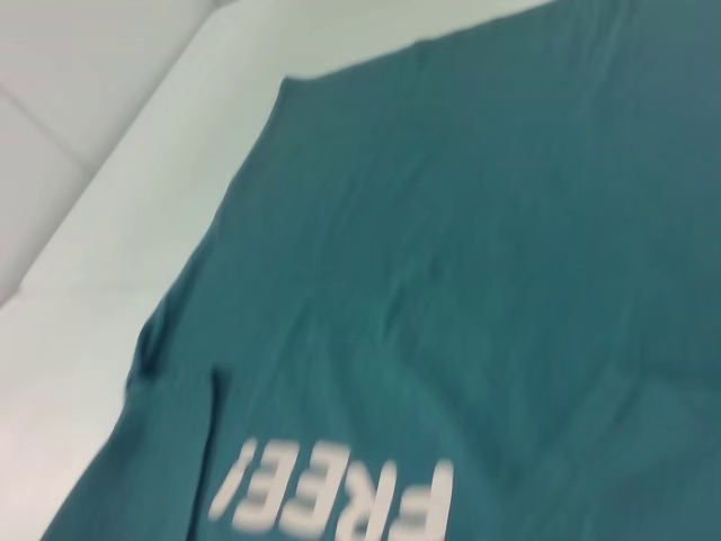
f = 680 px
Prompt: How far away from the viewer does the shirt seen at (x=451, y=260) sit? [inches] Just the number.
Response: 19

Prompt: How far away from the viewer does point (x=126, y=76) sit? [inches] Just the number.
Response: 40

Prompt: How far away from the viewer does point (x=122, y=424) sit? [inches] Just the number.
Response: 22

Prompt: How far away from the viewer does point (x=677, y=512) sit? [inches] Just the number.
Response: 12

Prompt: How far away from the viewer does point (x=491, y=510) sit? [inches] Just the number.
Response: 14

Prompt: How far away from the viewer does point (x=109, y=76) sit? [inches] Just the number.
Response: 40

